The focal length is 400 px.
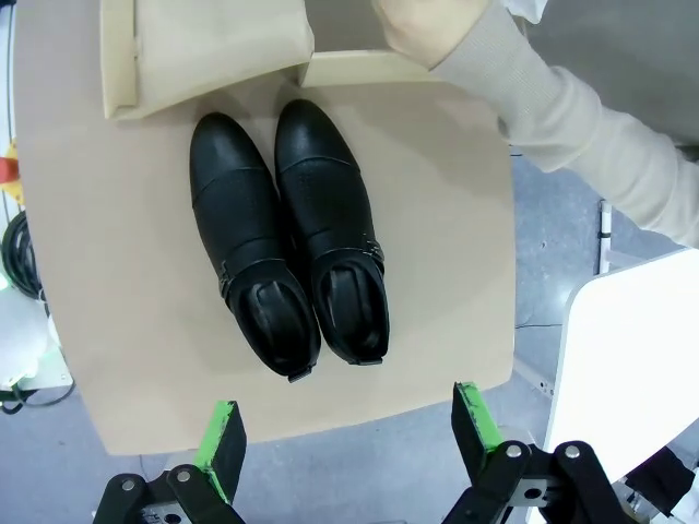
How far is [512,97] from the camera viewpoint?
0.232 meters

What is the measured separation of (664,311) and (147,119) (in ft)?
2.927

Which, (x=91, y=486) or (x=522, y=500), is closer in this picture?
(x=522, y=500)

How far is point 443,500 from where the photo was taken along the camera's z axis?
1729 millimetres

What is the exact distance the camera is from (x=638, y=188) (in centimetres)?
26.9

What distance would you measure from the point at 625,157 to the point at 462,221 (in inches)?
8.84

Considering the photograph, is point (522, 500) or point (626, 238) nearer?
point (522, 500)

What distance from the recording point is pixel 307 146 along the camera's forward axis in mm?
366

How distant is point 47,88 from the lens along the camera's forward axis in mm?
328

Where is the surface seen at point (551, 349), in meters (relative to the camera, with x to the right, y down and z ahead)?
(0.920, 0.341, 1.630)

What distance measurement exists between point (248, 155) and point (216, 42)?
0.375 feet

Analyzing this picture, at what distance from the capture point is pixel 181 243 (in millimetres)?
405

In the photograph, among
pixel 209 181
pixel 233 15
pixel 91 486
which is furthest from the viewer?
pixel 91 486

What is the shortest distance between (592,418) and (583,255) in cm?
116.6

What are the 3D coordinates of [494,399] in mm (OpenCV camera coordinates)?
(647, 552, 1632)

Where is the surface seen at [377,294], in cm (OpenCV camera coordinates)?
(2.7, 1.8, 36.8)

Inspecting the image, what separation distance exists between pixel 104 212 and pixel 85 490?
1.866 metres

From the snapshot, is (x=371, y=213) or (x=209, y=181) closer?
(x=209, y=181)

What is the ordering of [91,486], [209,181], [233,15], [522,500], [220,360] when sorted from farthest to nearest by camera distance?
[91,486] > [220,360] > [209,181] > [233,15] > [522,500]

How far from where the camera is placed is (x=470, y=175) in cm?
44.9

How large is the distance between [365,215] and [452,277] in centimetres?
15.7

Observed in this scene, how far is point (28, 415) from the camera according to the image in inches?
51.60

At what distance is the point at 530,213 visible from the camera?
1.455 metres
